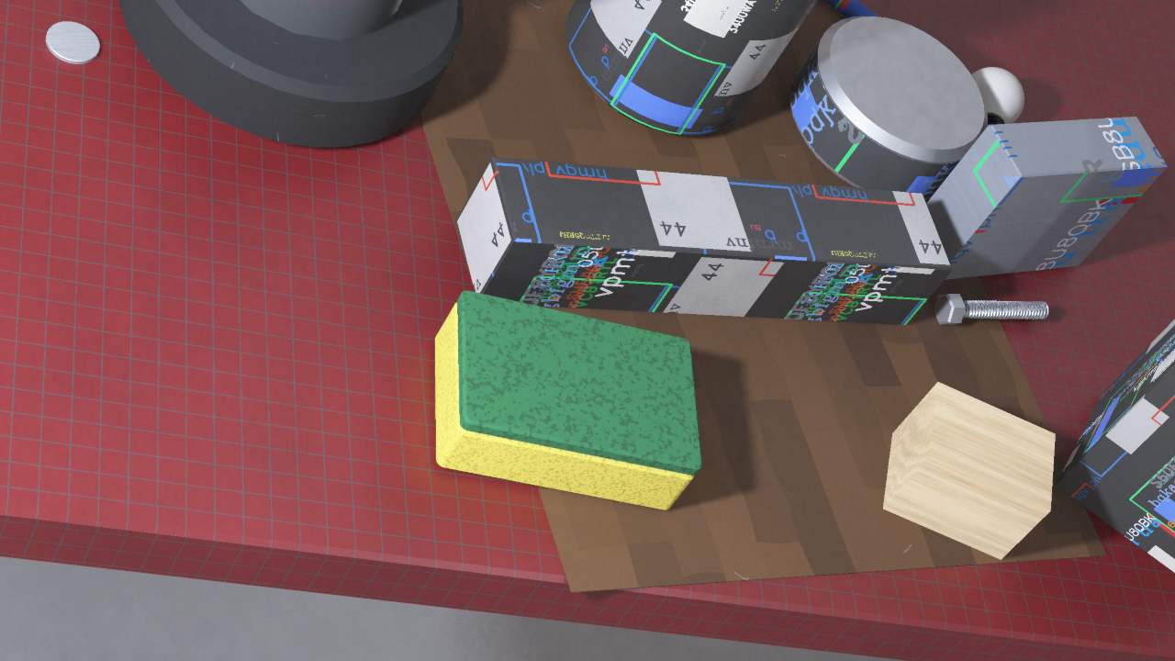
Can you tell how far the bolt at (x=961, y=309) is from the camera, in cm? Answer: 96.1 centimeters
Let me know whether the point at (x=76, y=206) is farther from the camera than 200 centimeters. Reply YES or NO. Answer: NO
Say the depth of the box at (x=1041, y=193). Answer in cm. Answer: 95.0 centimeters
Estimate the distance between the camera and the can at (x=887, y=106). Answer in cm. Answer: 98.4 centimeters
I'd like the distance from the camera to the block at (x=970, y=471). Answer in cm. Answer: 86.8 centimeters
